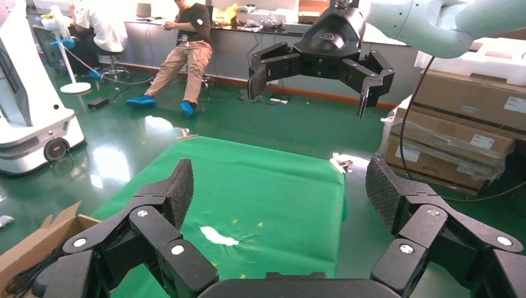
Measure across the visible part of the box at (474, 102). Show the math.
Real size ≈ 28.7 cm
Edge pixels: (468, 125), (482, 78)
Apparent size = √((482 - 468)² + (125 - 78)²) = 49 px
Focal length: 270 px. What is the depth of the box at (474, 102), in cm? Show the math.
Distance = focal length · real size / apparent size = 270 · 28.7 / 49 = 158.1 cm
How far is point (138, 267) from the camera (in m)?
0.542
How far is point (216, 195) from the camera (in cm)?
72.0
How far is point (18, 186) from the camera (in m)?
1.809
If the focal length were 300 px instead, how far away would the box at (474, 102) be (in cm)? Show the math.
Distance = focal length · real size / apparent size = 300 · 28.7 / 49 = 175.7 cm
